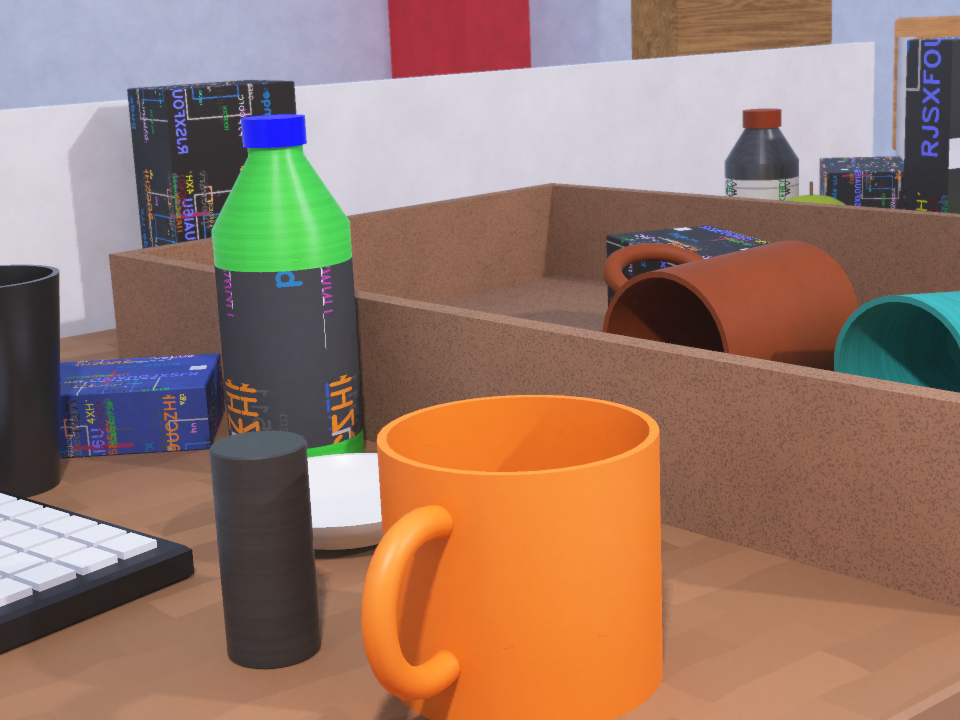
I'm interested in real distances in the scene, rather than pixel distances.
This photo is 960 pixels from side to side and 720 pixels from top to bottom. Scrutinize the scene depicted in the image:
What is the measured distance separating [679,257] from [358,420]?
8.35 inches

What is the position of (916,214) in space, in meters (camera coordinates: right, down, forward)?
(0.278, -0.093, 0.939)

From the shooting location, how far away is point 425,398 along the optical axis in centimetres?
72.0

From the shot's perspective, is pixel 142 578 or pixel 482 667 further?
pixel 142 578

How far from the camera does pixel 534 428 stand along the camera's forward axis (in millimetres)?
514

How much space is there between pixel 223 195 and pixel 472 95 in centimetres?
31.8

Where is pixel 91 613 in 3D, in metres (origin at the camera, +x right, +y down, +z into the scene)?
(-0.144, 0.094, 0.547)

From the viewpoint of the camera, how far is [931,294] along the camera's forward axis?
2.299 ft

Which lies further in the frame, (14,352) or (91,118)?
(91,118)

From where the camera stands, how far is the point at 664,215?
42.93 inches

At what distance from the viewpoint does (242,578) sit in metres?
0.49

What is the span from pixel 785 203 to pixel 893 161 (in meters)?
0.31

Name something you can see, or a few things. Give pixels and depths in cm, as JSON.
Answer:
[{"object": "box", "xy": [140, 405], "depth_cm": 74.9}, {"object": "bottle", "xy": [287, 296], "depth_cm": 68.0}]

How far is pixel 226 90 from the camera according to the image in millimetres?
1000

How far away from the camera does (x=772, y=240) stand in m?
1.02

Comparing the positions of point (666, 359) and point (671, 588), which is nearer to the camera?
point (671, 588)

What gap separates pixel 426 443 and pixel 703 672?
119mm

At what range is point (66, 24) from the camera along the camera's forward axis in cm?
383.1
